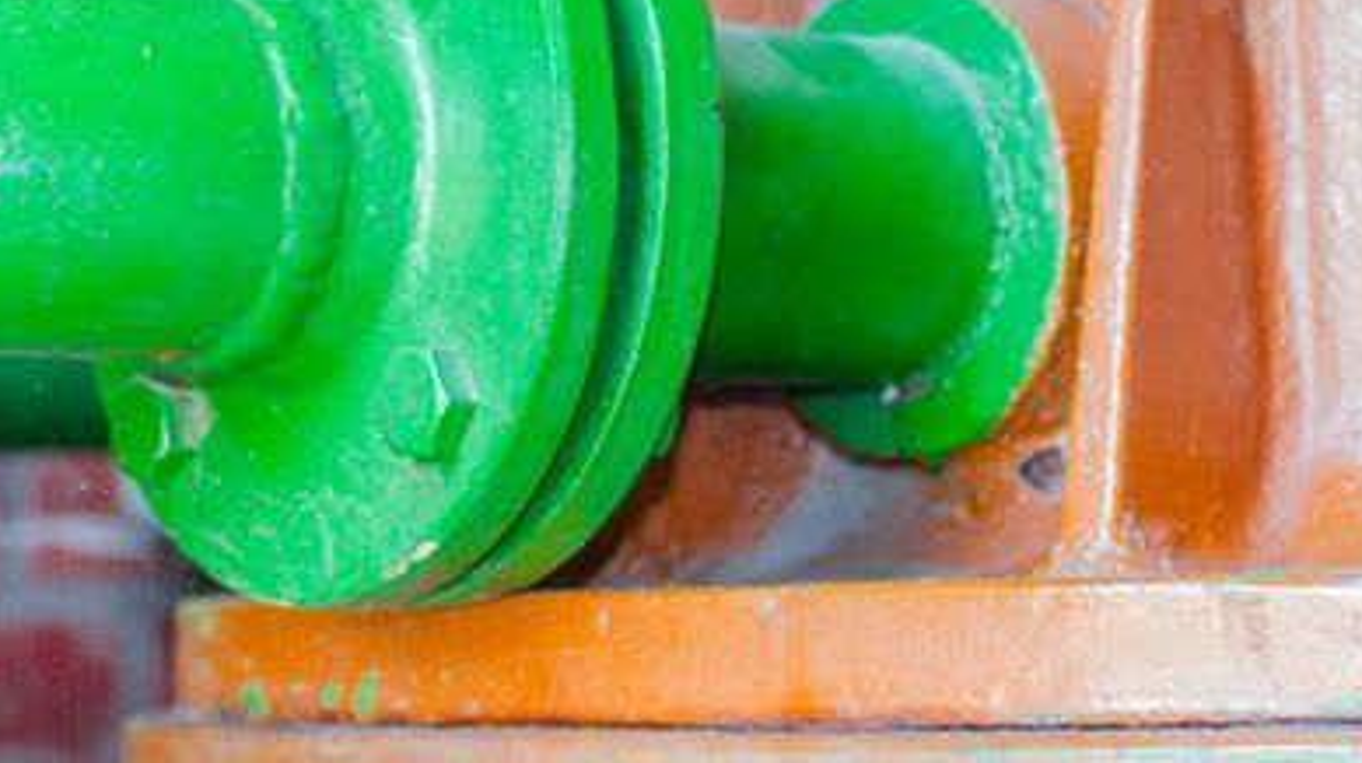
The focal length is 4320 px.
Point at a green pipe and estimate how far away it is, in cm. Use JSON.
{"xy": [845, 208], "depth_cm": 107.1}
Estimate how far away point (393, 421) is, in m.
0.992
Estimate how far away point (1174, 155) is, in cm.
104.4
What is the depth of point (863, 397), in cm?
112.8
